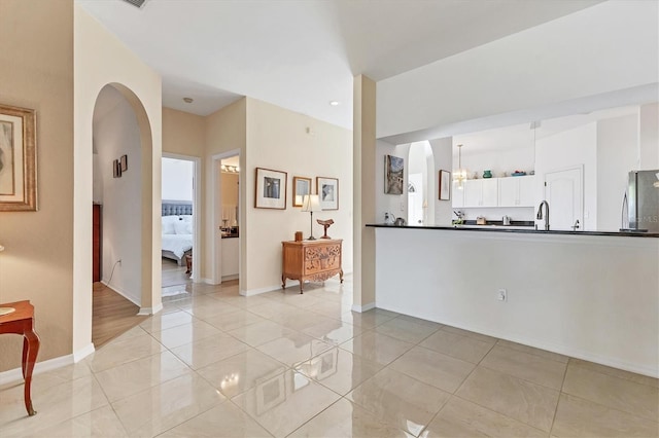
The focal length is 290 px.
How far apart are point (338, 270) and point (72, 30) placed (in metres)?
4.26

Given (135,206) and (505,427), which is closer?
(505,427)

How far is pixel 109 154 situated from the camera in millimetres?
4758

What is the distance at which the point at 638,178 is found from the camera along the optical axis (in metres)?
3.31

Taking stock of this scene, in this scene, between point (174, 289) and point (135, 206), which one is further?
point (174, 289)

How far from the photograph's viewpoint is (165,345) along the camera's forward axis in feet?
8.68

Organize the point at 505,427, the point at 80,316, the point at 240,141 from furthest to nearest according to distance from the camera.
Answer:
the point at 240,141
the point at 80,316
the point at 505,427

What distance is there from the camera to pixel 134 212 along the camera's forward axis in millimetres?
3955

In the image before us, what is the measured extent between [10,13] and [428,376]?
3.93 metres

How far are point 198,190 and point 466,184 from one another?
6.69 meters

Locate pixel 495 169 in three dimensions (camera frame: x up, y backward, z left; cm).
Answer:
(132, -773, -438)

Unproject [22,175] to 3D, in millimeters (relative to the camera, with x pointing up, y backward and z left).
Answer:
(312, -2094, 2195)

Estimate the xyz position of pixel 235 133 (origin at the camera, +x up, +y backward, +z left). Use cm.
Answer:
(132, -451, 145)

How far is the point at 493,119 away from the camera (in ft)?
9.84

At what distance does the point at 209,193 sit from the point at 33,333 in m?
3.45

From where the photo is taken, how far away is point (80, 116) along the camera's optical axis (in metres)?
2.42

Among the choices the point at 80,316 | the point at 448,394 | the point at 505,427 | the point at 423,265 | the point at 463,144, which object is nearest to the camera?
the point at 505,427

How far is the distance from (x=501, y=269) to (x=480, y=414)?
1.54m

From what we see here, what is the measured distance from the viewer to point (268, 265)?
4613mm

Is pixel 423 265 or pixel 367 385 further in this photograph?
pixel 423 265

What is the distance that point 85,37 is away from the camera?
2.50m

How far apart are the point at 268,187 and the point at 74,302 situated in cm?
272

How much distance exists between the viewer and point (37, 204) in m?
2.16
